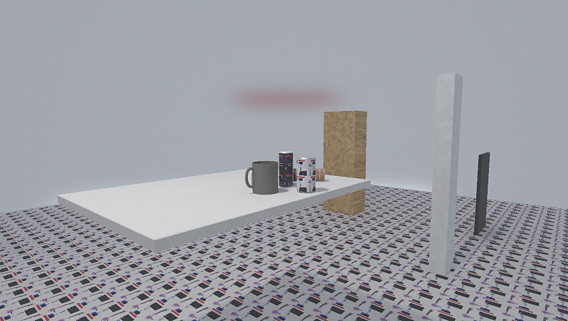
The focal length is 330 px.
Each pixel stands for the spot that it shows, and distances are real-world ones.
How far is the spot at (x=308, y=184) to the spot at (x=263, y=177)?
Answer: 16 cm
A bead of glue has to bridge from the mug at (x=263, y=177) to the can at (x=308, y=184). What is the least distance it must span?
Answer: 6 cm
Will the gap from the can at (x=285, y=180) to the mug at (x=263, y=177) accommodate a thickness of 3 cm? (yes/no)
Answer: yes
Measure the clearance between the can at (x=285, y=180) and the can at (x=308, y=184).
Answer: 6 cm
